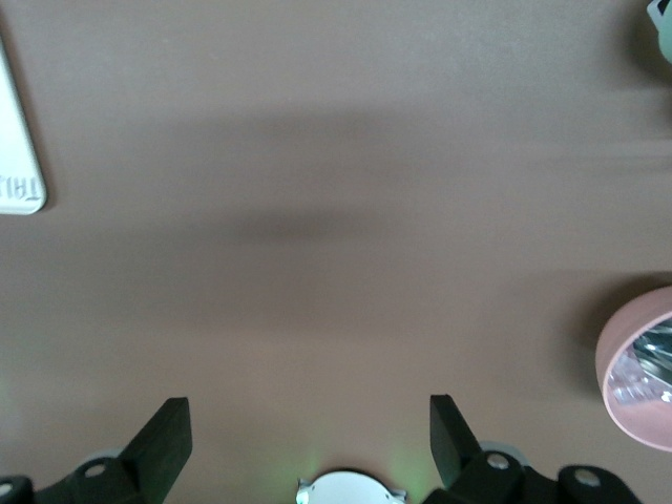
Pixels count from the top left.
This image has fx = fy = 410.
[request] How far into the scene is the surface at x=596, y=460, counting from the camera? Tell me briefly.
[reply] 23.1 inches.
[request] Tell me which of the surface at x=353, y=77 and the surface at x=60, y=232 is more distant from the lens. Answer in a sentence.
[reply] That would be the surface at x=60, y=232.
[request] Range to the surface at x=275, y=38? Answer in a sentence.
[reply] The camera is 16.8 inches from the surface at x=275, y=38.
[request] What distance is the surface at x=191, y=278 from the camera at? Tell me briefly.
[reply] Around 22.2 inches.
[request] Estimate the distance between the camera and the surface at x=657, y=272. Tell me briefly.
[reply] 18.3 inches.
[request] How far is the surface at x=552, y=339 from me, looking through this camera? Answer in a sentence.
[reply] I'd say 20.4 inches.
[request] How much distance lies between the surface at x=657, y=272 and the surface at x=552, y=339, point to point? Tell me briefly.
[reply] Roughly 5.5 inches.
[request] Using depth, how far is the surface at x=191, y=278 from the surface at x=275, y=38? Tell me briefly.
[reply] Approximately 12.8 inches.
